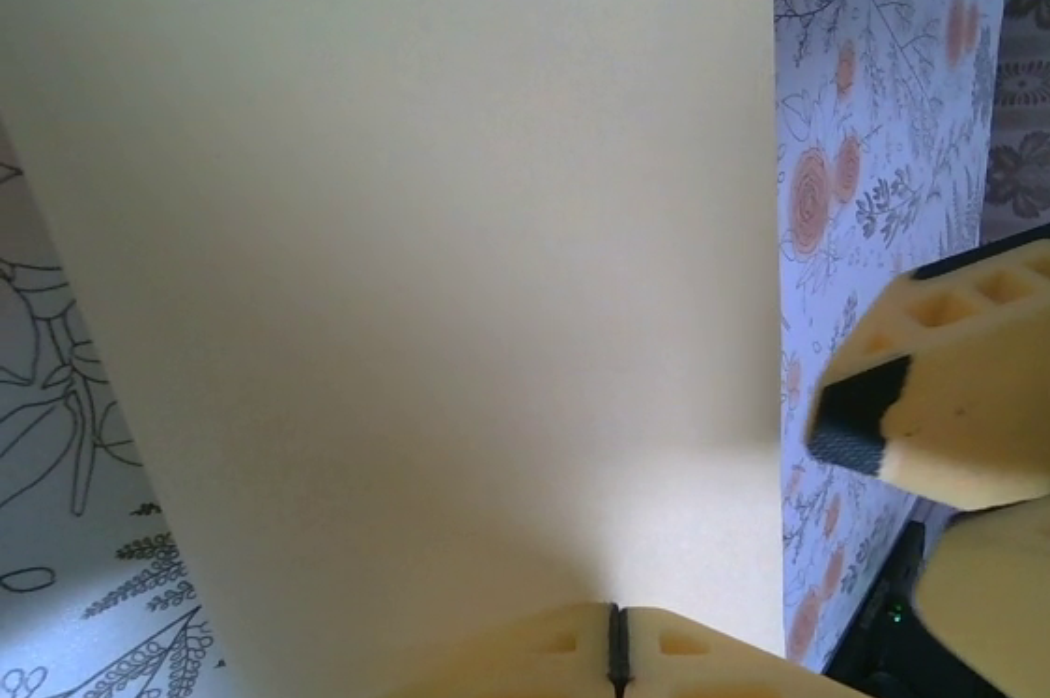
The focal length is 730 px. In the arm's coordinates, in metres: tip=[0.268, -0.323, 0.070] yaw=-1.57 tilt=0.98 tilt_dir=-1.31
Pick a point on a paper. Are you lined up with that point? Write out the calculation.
Paper: at (408, 206)
Going straight down, the gripper lands at: (423, 565)
Gap right in the picture ≈ 0.001 m
Gap up in the picture ≈ 0.055 m
Picture right, in the arm's axes = (cos(yaw), sin(yaw)) = (cos(-1.57), sin(-1.57)) = (0.001, -1.000)
Picture up, in the arm's axes = (-sin(yaw), cos(yaw)) = (1.000, 0.001)
Move = gap right * picture right + gap up * picture up = 0.001 * (0.001, -1.000) + 0.055 * (1.000, 0.001) = (0.055, -0.001) m
Goal = tip + move = (0.268, -0.323) + (0.055, -0.001) = (0.323, -0.324) m
Distance to move = sqrt(0.055^2 + (-0.001)^2) = 0.055 m
Lined up (within 0.02 m)? 0.055 >= 0.02, so no
